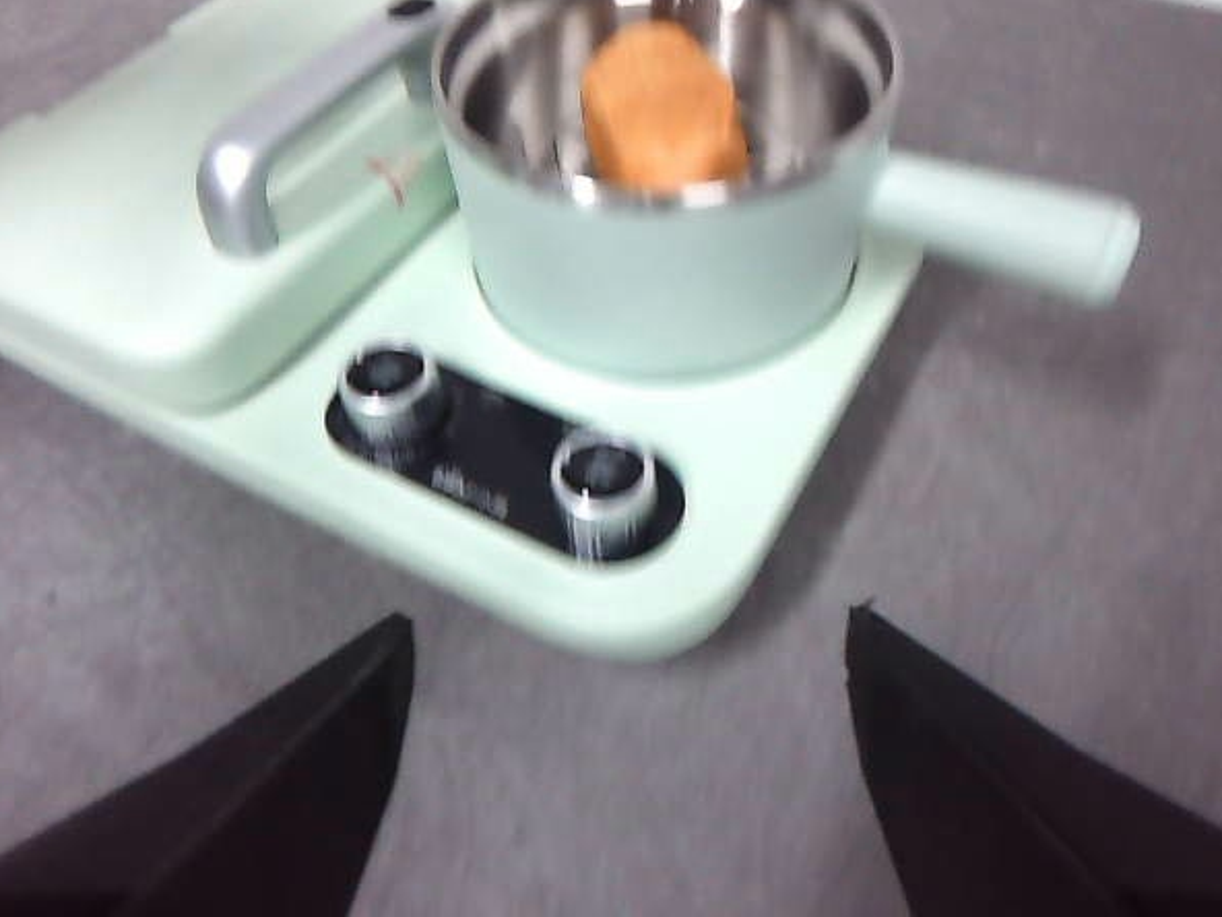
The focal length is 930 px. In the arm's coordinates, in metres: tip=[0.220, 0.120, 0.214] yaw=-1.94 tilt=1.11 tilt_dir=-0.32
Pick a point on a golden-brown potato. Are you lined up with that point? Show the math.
Golden-brown potato: pixel (659, 108)
Where the gripper would land if it went straight down: below the image
Gap right in the image ≈ 0.005 m
Gap up in the image ≈ 0.217 m
Image right, in the arm's axes = (cos(yaw), sin(yaw)) = (cos(-1.94), sin(-1.94)) = (-0.361, -0.933)
Image up, in the arm's axes = (-sin(yaw), cos(yaw)) = (0.933, -0.361)
Move = gap right × image right + gap up × image up = 0.005 × (-0.361, -0.933) + 0.217 × (0.933, -0.361) = (0.201, -0.083) m
Target = tip + move = (0.220, 0.120) + (0.201, -0.083) = (0.421, 0.037) m
Distance to move = √(0.201² + (-0.083)²) = 0.217 m
Lined up (within 0.02 m)? 0.217 ≥ 0.02, so no
